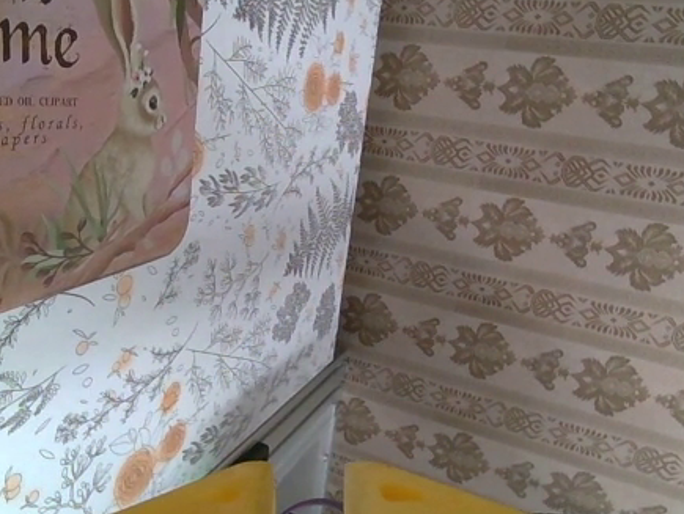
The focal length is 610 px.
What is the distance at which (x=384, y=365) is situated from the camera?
74.4cm

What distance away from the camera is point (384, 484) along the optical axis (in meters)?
0.081

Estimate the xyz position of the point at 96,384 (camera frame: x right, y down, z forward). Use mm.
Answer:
(-139, 72, 337)

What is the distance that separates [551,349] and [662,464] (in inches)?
6.33

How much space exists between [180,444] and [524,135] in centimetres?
44.4

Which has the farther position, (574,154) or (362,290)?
(362,290)

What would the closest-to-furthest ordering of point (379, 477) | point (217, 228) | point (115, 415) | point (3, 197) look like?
1. point (379, 477)
2. point (3, 197)
3. point (115, 415)
4. point (217, 228)

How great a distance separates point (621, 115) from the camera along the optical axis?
23.57 inches

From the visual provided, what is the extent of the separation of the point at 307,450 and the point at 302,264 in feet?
0.825

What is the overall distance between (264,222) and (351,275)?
0.265m

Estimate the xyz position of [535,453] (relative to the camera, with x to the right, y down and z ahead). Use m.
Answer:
(0.217, 0.222, 0.701)

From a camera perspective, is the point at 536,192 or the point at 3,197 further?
the point at 536,192

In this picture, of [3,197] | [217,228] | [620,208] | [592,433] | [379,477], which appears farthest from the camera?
[592,433]

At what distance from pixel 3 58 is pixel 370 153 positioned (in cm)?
56.4

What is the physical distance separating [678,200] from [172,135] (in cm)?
53.6

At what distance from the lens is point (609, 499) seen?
682 millimetres

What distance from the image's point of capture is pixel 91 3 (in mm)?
171

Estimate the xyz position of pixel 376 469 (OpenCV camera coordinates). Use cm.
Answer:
(0.5, 3.0, 8.5)

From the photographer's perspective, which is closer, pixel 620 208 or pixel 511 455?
pixel 620 208

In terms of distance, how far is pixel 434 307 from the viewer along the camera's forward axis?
707 millimetres

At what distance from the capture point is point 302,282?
581 millimetres

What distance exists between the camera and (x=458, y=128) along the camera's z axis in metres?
0.657

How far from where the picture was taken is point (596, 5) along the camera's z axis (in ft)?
1.929
